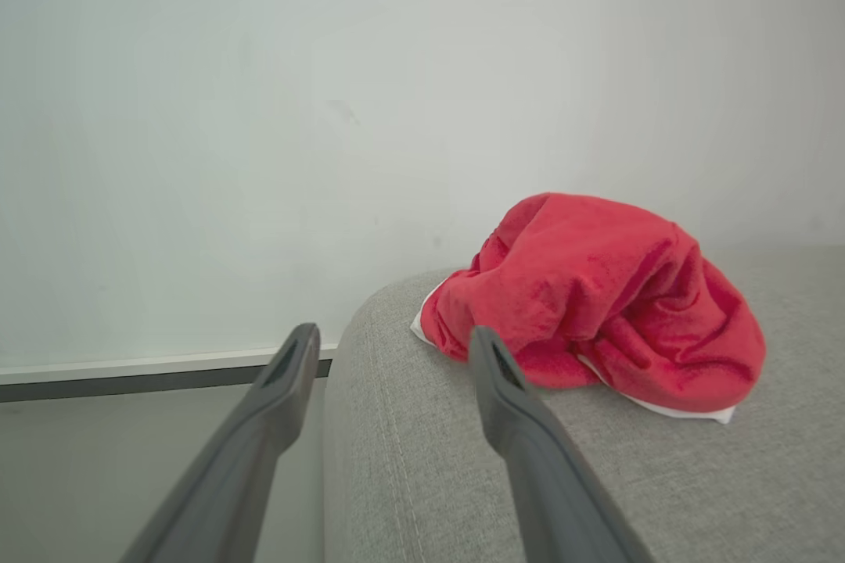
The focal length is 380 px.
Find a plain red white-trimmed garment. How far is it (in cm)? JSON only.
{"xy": [595, 296], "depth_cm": 14.7}
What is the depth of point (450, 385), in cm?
21.3
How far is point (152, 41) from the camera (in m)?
0.382
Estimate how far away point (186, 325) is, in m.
0.580
